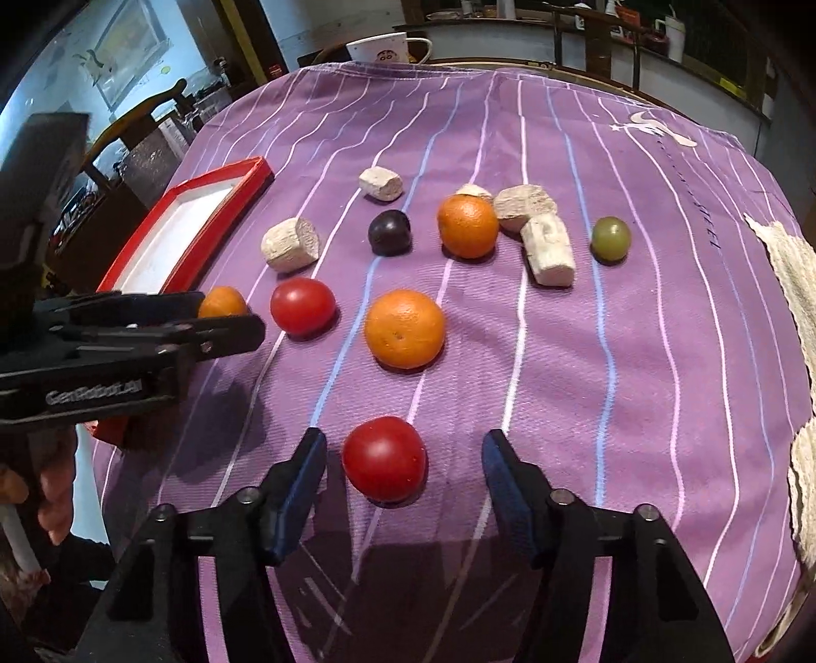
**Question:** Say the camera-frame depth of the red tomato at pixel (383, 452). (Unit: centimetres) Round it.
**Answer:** Approx. 10 cm

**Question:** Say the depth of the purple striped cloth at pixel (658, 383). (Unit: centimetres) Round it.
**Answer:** Approx. 11 cm

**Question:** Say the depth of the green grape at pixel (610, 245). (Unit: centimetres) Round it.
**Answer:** Approx. 14 cm

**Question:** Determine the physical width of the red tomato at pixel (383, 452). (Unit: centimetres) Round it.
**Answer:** Approx. 3 cm

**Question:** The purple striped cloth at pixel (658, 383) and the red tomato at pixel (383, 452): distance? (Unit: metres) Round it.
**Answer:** Approx. 0.13 m

